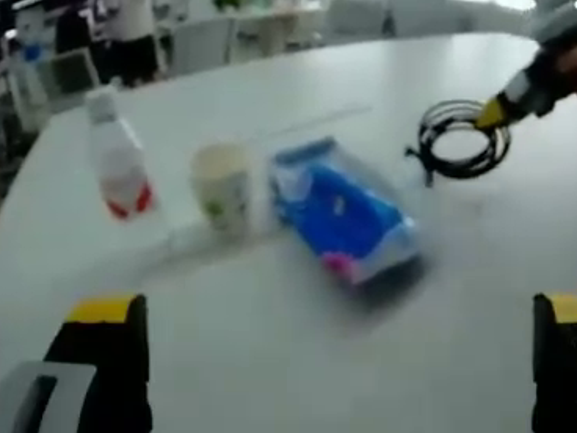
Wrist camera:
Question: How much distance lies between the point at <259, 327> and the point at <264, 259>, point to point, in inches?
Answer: They're about 3.0 in apart.

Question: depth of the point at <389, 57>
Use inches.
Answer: Depth: 36.8 in.

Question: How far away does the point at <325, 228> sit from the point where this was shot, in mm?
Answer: 289 mm from the camera.

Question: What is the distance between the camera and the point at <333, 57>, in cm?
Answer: Around 98.5 cm.

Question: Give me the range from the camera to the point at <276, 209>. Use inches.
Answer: The camera is 14.5 in from the point at <276, 209>.

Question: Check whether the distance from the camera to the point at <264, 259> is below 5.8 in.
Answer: no

